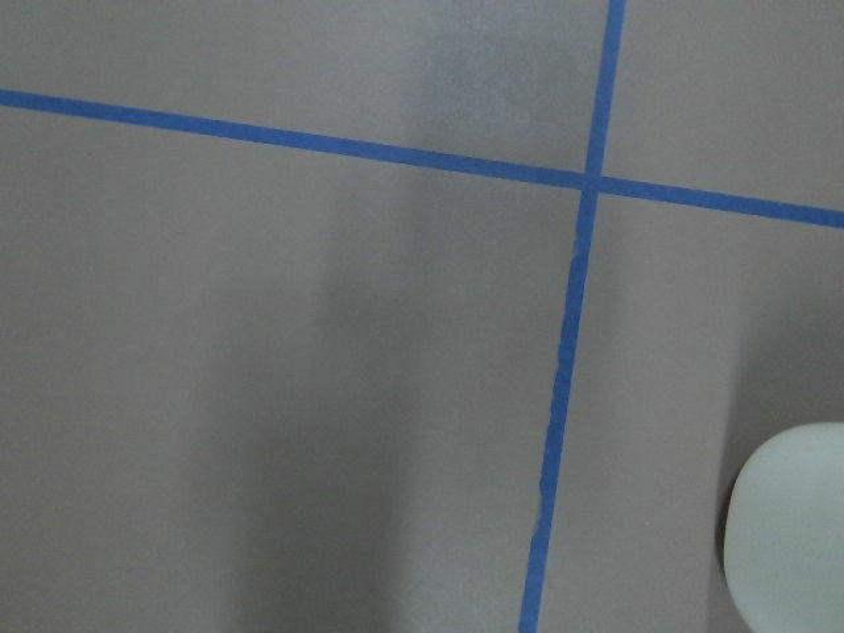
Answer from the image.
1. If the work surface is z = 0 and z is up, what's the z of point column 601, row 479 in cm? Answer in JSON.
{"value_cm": 0.0}
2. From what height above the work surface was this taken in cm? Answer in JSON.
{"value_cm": 35.6}
